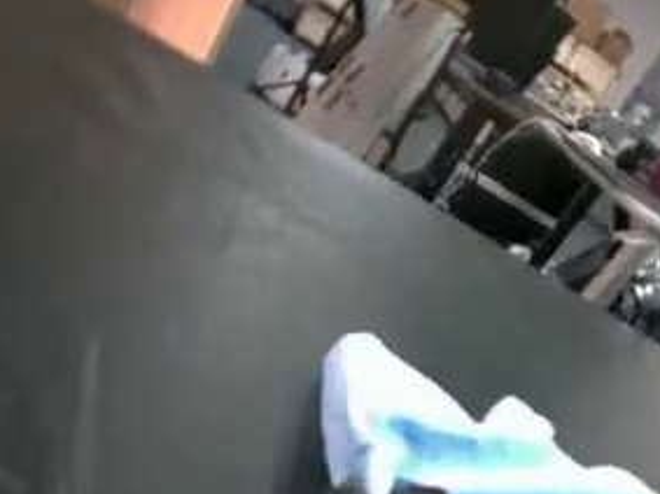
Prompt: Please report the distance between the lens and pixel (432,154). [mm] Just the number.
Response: 2343

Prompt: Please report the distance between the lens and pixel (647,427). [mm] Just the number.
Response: 456

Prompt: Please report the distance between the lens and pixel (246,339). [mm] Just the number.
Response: 290

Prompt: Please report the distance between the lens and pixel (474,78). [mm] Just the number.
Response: 2398

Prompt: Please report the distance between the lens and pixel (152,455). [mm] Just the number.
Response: 213

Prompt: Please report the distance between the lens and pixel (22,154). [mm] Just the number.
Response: 313

